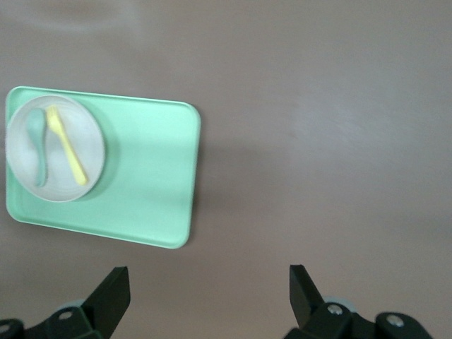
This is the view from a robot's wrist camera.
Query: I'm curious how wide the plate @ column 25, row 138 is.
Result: That'd be about 18.6 cm.
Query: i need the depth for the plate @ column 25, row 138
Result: About 51.2 cm.
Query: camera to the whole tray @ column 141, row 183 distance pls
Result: That's 50.5 cm.
